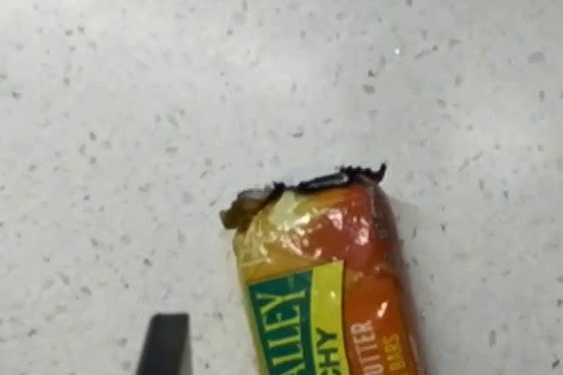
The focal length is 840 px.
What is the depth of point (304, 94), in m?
0.24
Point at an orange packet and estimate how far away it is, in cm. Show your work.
Pixel: (316, 246)
Edges: (260, 374), (415, 339)
Apparent size = √((415 − 260)² + (374 − 339)²) = 159 px
Real size ≈ 3.9 cm
Depth = focal length × real size / apparent size = 840 × 3.9 / 159 = 20.6 cm
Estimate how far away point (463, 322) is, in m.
0.23
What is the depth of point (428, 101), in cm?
23.5
